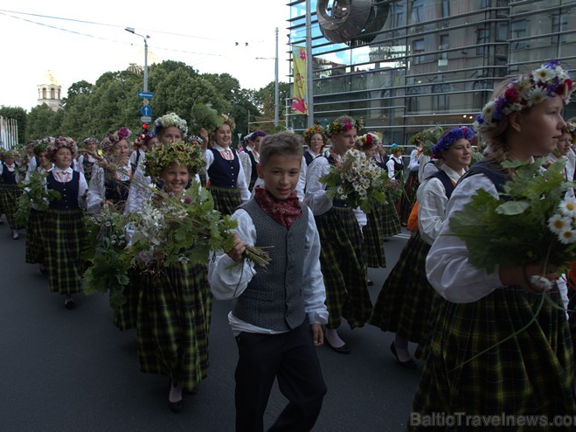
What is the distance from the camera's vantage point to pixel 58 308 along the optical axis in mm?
6031

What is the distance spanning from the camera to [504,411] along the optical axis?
188 centimetres

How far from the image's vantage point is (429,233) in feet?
11.4

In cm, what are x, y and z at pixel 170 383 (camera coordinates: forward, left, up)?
(372, 96, -136)

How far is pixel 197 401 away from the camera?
3.61 metres

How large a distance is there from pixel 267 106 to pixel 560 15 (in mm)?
40020

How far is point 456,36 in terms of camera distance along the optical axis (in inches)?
720

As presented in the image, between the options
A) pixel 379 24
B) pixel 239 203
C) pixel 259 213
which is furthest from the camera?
pixel 379 24

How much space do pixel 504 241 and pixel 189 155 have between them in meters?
2.76

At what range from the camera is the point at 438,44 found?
19067mm

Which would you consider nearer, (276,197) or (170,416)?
(276,197)

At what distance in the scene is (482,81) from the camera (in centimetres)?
1764

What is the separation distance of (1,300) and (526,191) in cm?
693

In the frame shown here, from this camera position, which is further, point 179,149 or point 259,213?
point 179,149

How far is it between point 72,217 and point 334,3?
775 inches

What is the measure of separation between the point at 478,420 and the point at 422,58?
20.0 meters

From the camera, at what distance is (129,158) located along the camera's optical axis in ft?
24.6

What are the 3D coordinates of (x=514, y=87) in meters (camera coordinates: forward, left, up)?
(2.03, -1.00, 0.57)

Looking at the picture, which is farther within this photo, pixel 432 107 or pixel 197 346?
pixel 432 107

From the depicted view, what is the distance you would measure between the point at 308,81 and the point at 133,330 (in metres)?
13.9

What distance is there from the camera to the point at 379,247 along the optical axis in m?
6.71

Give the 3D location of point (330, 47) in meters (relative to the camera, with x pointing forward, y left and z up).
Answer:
(24.13, -2.26, 8.88)

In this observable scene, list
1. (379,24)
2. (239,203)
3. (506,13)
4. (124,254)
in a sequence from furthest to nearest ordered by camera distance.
(379,24) → (506,13) → (239,203) → (124,254)
